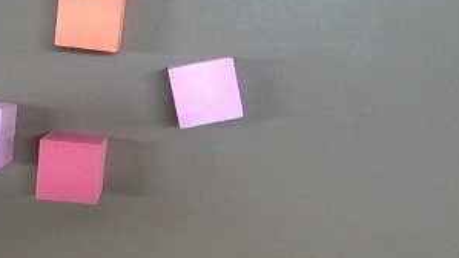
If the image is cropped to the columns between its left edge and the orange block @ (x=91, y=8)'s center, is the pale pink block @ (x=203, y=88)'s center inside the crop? no
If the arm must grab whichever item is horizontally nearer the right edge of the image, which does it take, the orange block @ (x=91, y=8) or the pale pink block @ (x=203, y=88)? the pale pink block
